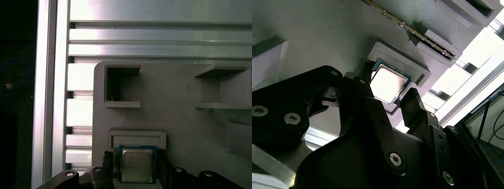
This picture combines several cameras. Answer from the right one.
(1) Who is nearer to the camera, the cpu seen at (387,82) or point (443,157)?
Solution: Point (443,157) is closer to the camera.
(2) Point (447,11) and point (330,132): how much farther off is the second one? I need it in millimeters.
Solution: About 78 millimeters.
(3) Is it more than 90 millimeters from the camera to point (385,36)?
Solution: yes
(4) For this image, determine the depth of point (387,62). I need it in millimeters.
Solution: Somewhere near 139 millimeters.
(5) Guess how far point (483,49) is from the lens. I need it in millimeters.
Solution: Point (483,49) sits about 148 millimeters away.
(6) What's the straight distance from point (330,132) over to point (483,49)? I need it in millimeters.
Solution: It comes to 195 millimeters.
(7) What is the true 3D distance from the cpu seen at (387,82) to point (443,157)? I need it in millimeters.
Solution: It's about 83 millimeters.
